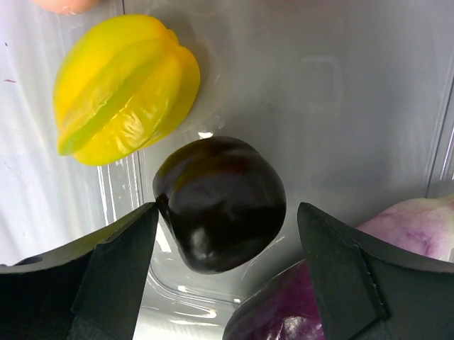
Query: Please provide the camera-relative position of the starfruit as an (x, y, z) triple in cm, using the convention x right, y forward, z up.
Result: (-4.7, 12.4, 3.8)
